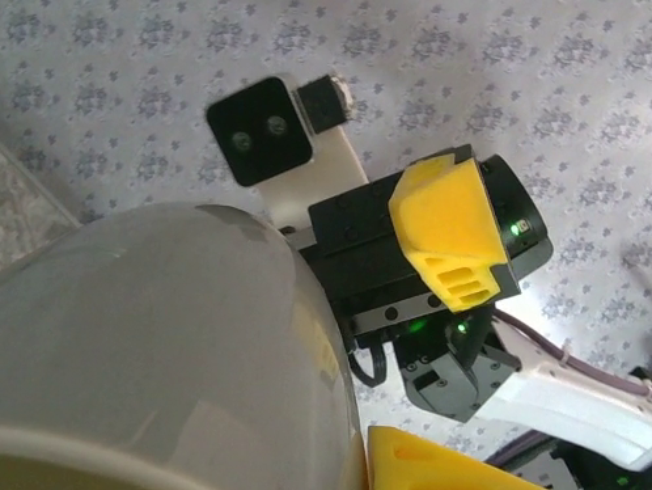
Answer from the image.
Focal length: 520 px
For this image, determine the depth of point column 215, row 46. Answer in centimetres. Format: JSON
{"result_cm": 66.4}
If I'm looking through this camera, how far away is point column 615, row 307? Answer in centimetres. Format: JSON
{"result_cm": 73.5}
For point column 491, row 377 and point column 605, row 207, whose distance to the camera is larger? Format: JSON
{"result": "point column 605, row 207"}
